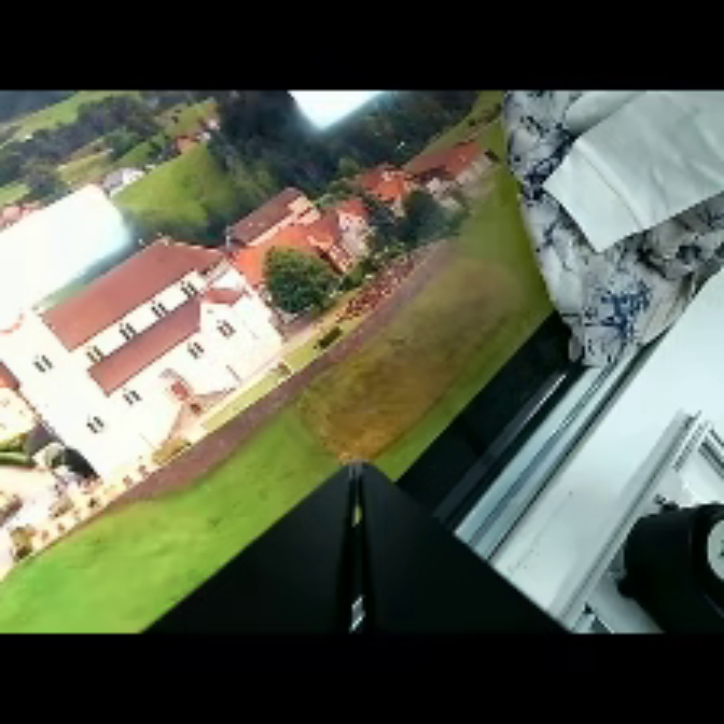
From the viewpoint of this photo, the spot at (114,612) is 50.2 centimeters away.
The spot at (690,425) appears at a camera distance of 77.2 centimeters.
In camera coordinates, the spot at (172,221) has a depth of 60.1 centimeters.
